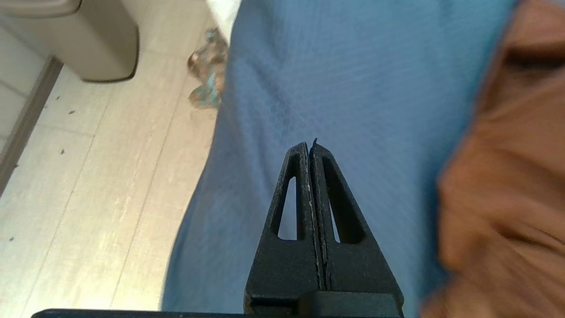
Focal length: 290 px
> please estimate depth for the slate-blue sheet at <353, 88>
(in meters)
roughly 0.209m
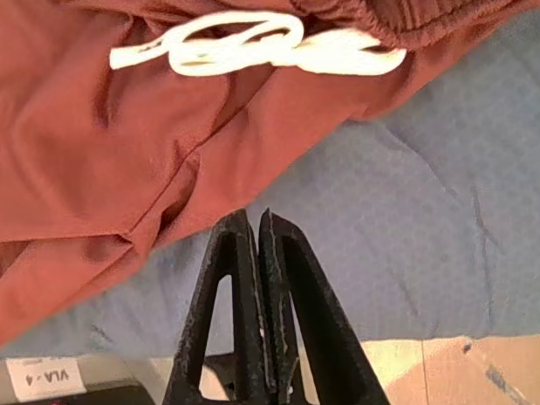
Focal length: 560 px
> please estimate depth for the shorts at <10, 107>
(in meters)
roughly 0.320m
